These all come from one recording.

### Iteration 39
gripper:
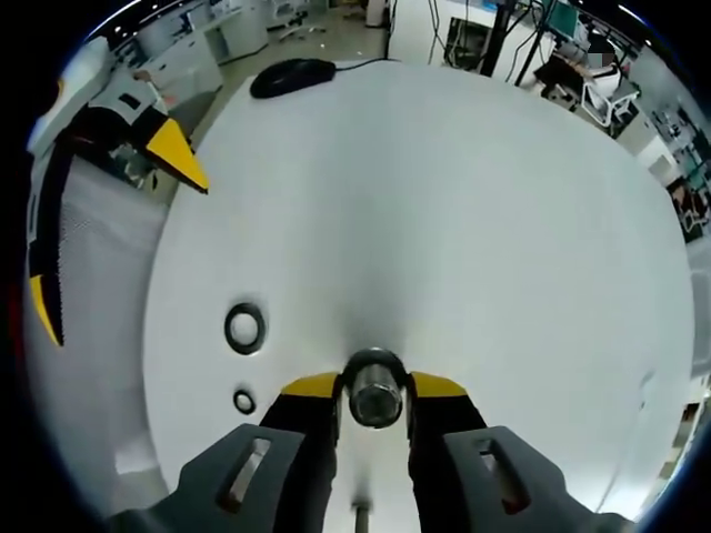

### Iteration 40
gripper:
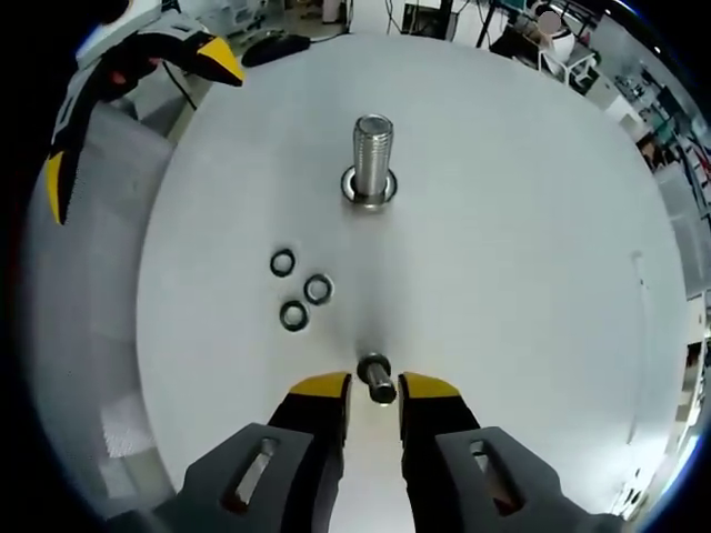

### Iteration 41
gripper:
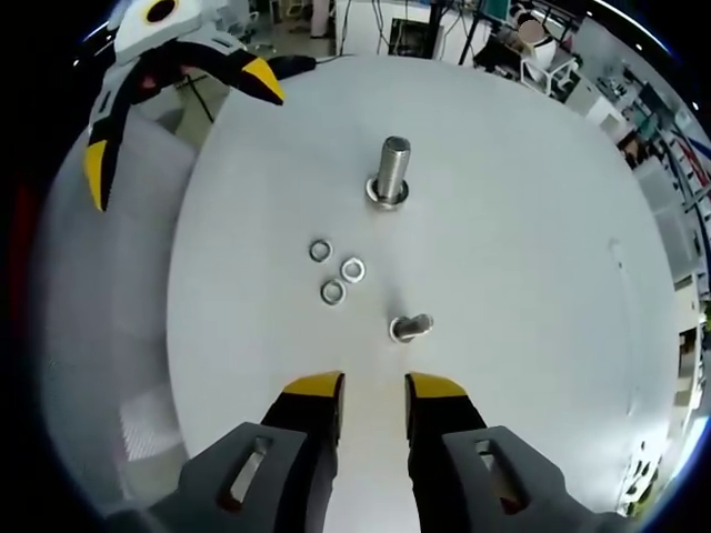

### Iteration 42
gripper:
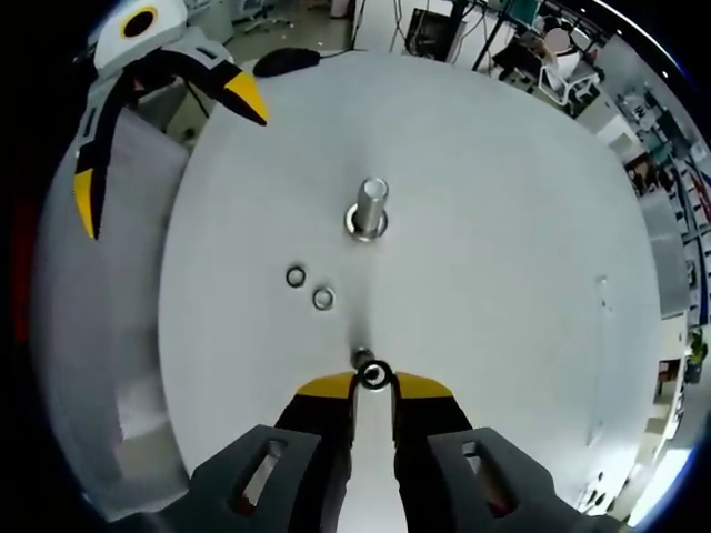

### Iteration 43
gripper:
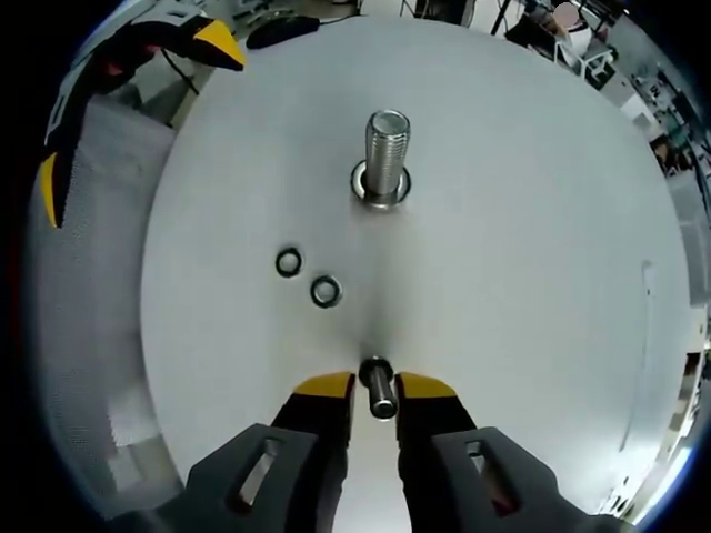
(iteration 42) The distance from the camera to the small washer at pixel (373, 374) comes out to 0.129 metres.
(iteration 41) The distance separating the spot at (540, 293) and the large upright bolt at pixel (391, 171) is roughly 0.179 metres.
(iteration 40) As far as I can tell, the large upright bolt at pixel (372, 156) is 0.107 metres from the camera.
